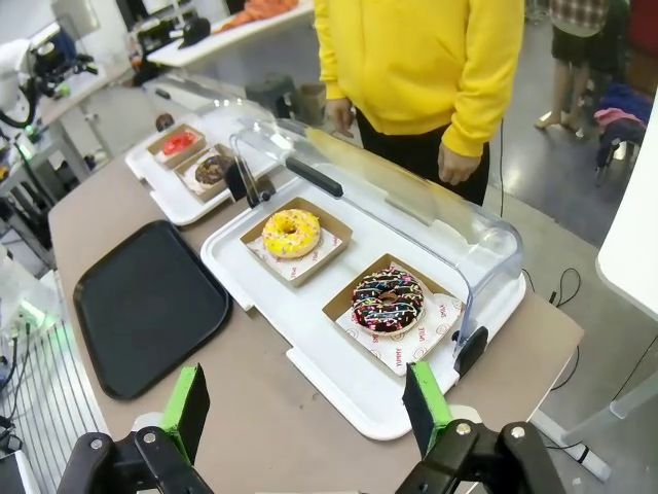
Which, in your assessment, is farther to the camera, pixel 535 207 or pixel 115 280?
pixel 535 207

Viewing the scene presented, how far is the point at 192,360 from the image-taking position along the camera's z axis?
526mm

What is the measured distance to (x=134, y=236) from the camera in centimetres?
70.9

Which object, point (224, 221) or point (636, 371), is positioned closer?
point (224, 221)

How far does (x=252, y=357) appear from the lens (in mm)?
519

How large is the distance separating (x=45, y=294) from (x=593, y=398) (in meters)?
1.735

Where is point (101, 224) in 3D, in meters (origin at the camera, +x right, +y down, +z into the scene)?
(-0.524, -0.080, 0.777)

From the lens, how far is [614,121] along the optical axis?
1.327 meters

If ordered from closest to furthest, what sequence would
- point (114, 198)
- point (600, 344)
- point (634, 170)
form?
point (634, 170), point (114, 198), point (600, 344)

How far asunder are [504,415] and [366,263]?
28.9 cm

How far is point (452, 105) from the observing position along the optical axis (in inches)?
24.98

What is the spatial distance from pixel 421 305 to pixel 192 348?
332mm

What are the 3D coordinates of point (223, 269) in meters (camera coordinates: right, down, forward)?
(-0.161, 0.017, 0.591)

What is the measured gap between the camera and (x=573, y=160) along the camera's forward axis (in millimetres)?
1648

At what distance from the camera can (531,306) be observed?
18.14 inches

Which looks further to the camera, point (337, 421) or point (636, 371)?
point (636, 371)

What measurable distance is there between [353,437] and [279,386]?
5.06 inches

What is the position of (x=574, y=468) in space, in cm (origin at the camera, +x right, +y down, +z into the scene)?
(81.4, 68.1, 88.2)

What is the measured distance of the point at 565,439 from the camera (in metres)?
0.932

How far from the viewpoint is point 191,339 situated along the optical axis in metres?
0.538

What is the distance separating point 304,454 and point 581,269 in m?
1.425

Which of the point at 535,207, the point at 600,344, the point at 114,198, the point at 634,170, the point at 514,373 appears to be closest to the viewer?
the point at 514,373

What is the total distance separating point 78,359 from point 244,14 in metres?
1.858
